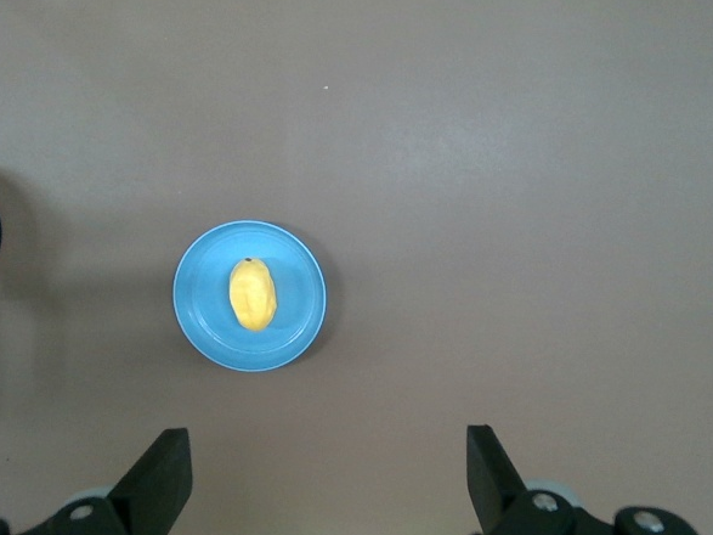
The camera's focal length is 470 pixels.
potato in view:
YES
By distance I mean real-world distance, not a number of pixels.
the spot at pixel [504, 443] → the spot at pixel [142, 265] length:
54.6 centimetres
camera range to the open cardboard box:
Not in the image
